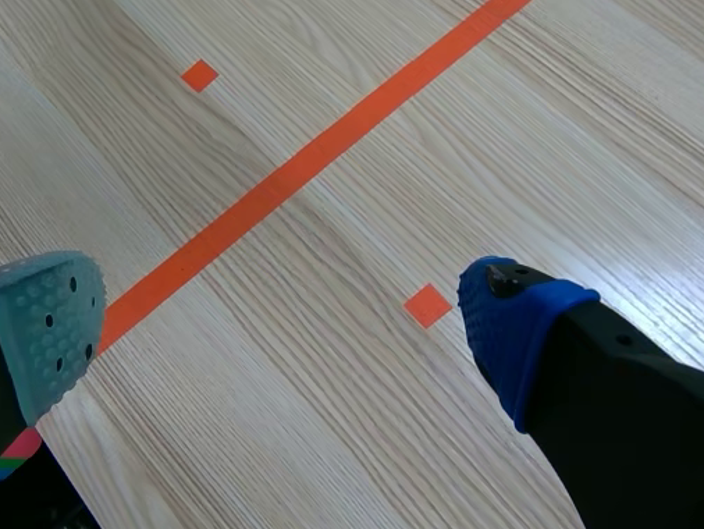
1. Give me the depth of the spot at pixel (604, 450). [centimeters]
8.2 centimeters
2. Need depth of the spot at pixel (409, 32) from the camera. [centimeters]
37.4 centimeters
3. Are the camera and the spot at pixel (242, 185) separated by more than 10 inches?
Yes
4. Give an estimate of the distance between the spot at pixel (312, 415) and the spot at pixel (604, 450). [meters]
0.228 meters
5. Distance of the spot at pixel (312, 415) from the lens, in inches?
11.6 inches
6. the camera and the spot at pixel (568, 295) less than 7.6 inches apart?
Yes
